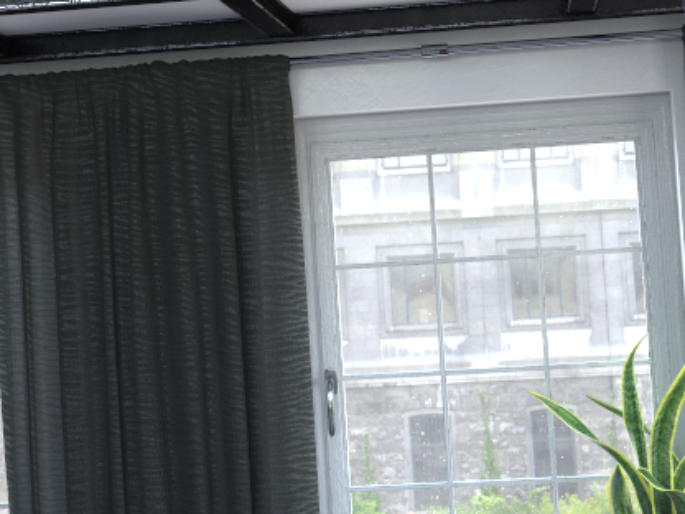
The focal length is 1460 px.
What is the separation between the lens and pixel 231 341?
4.31m

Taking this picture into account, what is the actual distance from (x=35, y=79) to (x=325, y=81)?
0.88 m

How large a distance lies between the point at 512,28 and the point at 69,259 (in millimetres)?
1493

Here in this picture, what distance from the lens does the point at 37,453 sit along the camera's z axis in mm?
4398

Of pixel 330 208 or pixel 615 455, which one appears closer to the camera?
pixel 615 455

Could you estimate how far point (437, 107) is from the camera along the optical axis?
4451 mm

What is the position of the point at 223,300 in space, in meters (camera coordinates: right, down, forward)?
(-0.35, 0.13, 4.32)

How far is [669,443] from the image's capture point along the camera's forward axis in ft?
13.6

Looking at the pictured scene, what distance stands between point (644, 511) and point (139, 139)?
1.84 m

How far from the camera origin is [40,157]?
4.43 metres

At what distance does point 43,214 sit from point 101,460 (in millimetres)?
755

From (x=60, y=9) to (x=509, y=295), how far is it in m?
1.68

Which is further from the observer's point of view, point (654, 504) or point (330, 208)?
point (330, 208)

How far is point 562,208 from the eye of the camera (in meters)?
4.46

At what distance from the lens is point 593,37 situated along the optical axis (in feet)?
13.8

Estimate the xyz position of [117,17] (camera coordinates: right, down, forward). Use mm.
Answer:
(-651, -696, 4222)

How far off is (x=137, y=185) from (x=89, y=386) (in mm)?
620

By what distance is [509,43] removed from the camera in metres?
4.25

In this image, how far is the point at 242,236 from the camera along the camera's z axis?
4373mm

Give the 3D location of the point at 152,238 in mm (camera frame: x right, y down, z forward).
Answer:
(-569, -59, 4397)
